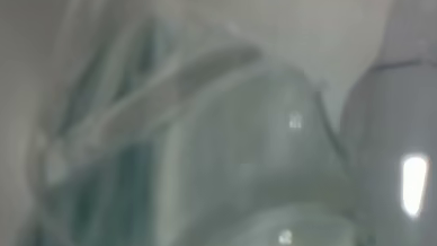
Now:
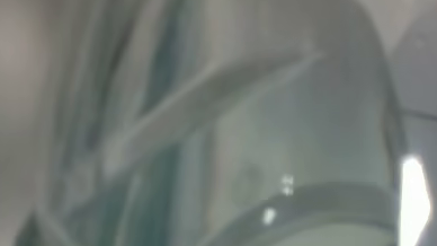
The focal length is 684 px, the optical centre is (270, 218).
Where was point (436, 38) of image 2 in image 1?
out of view
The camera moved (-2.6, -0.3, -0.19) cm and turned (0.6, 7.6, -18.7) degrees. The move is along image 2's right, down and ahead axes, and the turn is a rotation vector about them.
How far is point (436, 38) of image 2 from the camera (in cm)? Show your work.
In image 1: out of view, so can't triangulate
Depth ≈ 29.4 cm
